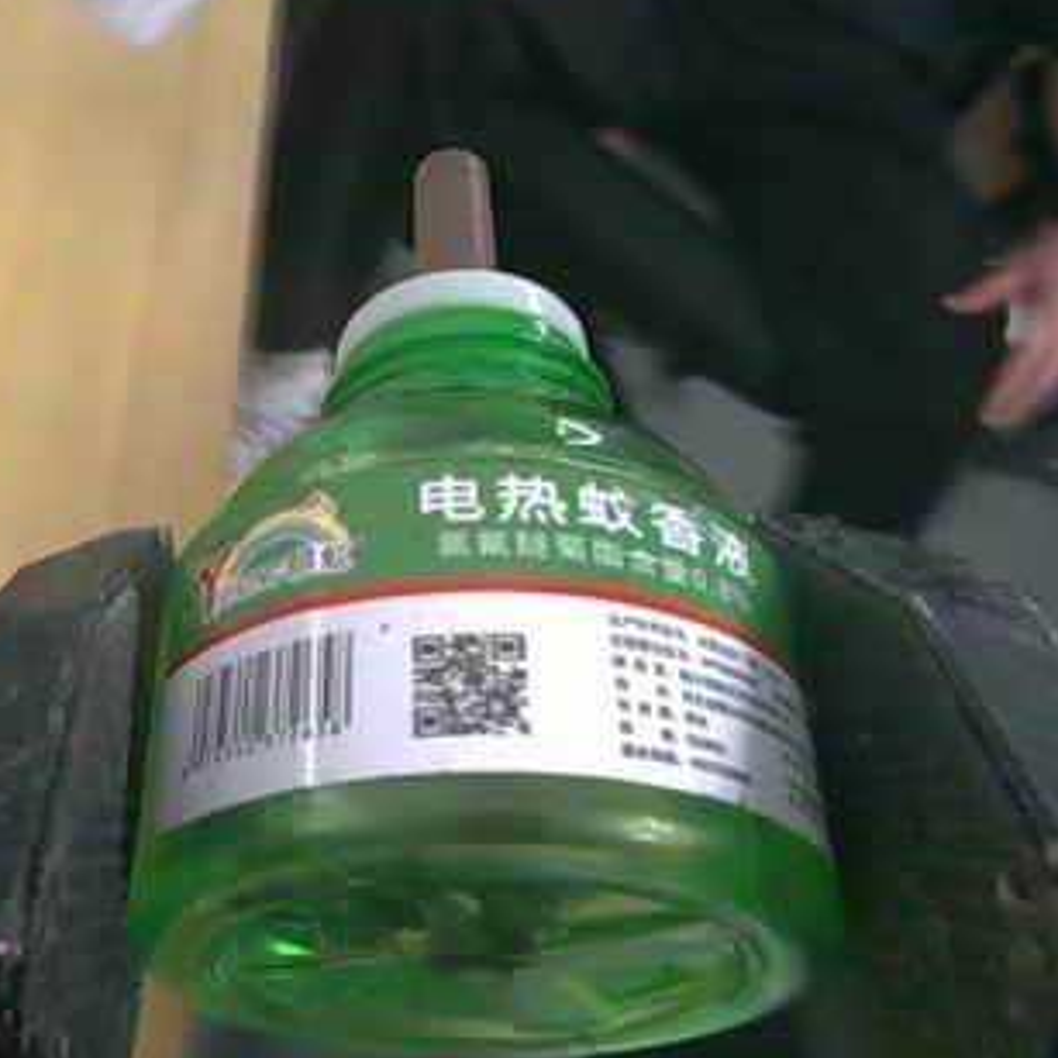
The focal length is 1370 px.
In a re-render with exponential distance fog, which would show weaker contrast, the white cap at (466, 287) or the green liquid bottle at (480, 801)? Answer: the white cap
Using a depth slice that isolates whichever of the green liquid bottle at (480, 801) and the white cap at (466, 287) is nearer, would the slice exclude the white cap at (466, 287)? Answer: yes
